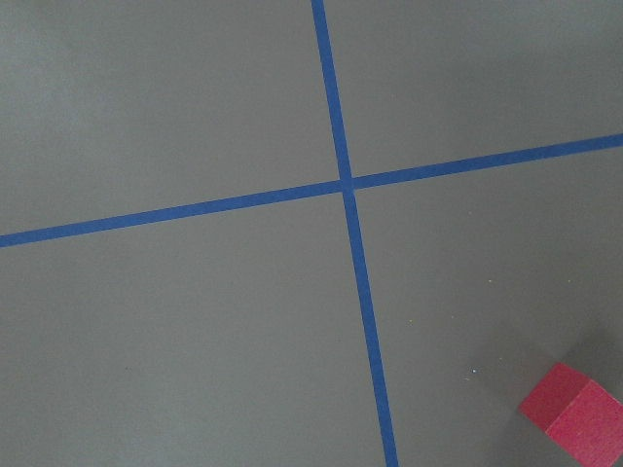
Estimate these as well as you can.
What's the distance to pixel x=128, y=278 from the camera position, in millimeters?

369 mm

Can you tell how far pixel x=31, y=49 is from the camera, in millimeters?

370 mm

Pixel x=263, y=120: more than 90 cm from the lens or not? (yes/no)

no

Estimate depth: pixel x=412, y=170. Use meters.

0.362 m

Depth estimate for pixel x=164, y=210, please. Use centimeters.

36.7 cm

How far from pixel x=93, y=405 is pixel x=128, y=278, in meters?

0.108 m

